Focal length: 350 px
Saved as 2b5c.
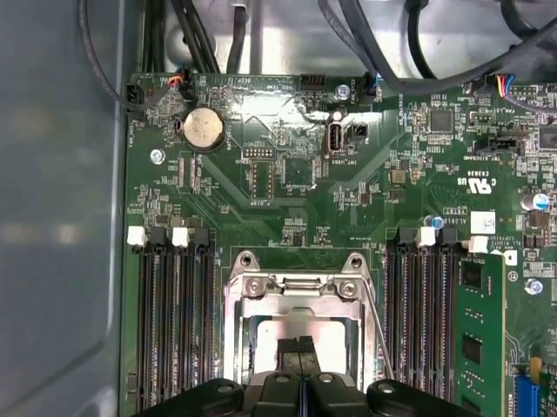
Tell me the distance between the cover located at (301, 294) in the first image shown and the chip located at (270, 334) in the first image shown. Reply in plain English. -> Just about 2.3 centimeters.
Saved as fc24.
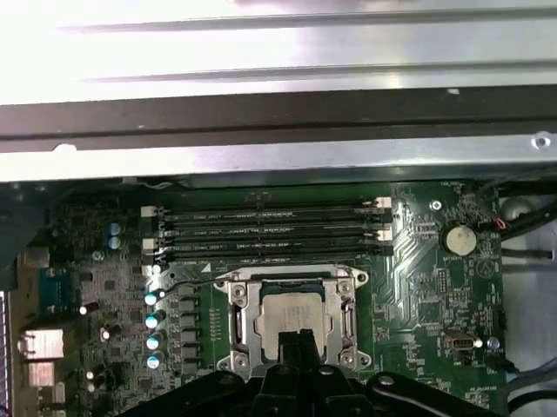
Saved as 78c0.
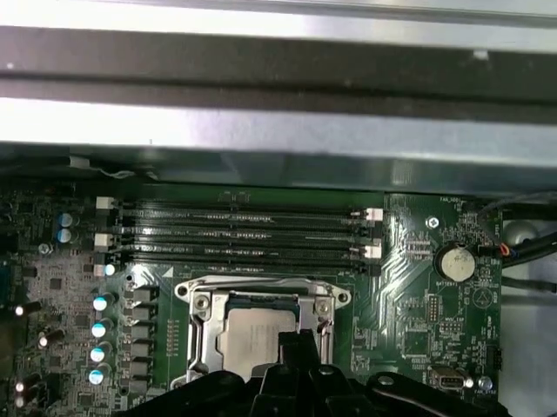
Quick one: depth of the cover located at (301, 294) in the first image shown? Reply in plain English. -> It's roughly 16.9 centimeters from the lens.
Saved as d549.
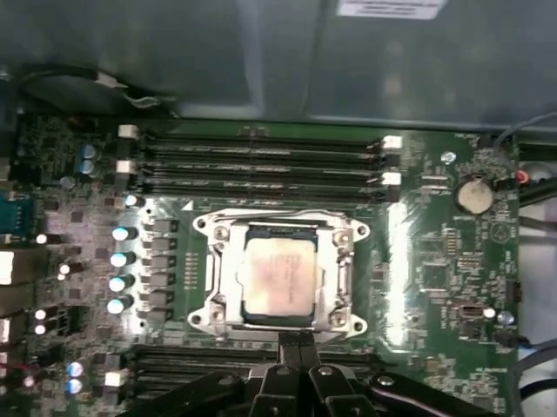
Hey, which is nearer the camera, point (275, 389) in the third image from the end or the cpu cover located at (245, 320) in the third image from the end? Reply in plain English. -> Point (275, 389) in the third image from the end, it seems.
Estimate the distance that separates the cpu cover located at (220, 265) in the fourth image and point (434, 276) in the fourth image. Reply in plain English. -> roughly 12.7 centimeters
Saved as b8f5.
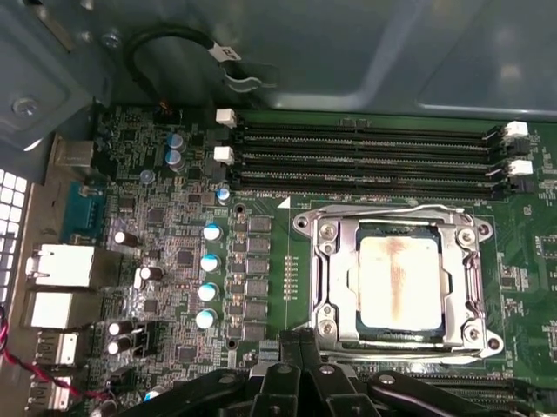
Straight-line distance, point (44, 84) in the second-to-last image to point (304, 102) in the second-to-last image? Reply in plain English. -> Estimated: 12.6 centimeters.
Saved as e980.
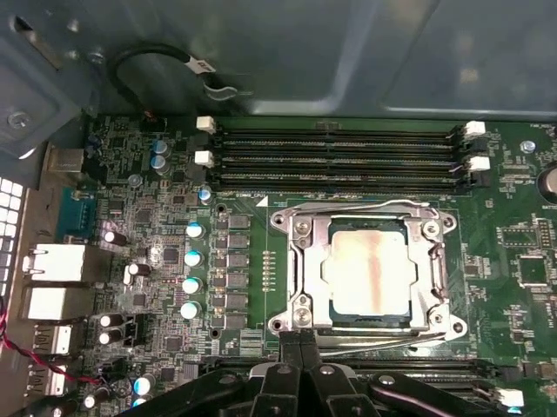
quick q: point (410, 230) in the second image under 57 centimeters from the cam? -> Yes
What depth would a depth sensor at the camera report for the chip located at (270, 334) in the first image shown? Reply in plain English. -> About 16.4 centimeters.
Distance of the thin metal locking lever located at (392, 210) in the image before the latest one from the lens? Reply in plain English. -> 17.5 centimeters or so.
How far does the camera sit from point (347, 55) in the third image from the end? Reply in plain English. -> About 13.1 centimeters.
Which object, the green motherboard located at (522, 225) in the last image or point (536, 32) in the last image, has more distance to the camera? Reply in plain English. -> The green motherboard located at (522, 225) in the last image is deeper.
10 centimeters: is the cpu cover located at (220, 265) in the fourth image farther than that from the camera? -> Yes
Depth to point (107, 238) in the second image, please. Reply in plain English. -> 23.1 centimeters from the camera.
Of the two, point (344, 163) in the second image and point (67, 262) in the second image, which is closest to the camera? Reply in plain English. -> It looks like point (344, 163) in the second image is nearer.
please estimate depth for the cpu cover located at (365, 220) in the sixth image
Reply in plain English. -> Estimated at 18.9 centimeters.
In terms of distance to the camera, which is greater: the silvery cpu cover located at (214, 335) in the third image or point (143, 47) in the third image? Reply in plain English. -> The silvery cpu cover located at (214, 335) in the third image is farther.
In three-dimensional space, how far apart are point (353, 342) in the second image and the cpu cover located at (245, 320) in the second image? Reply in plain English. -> It's about 7.2 centimeters.
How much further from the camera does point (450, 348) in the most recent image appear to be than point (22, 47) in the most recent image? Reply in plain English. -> 6.0 centimeters, approximately.
